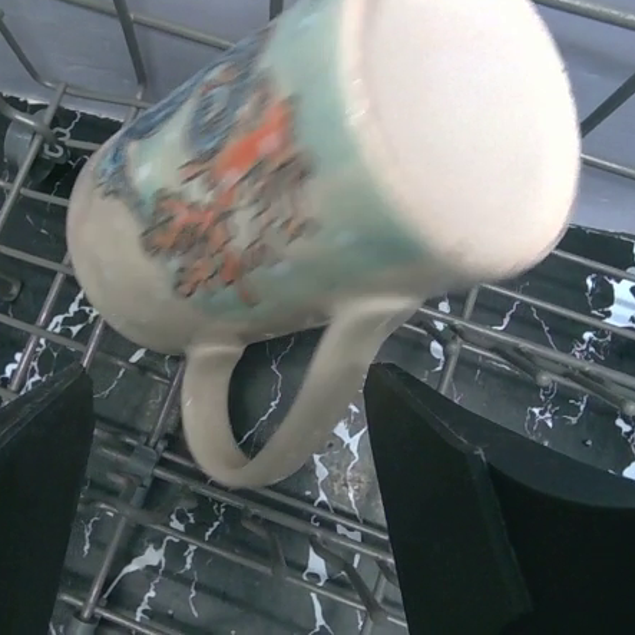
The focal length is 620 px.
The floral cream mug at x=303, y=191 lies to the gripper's right.
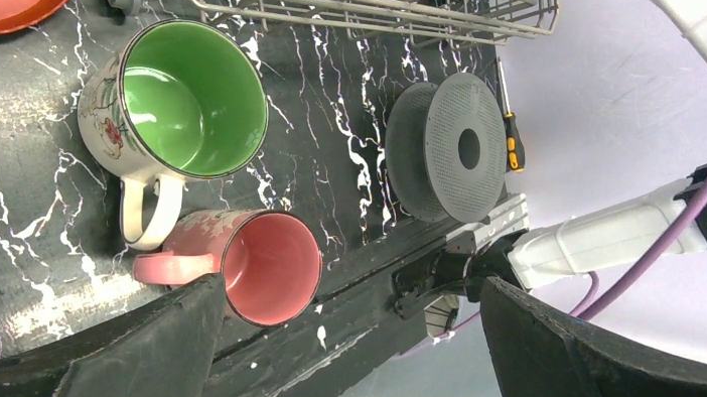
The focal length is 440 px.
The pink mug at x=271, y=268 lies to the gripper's left.
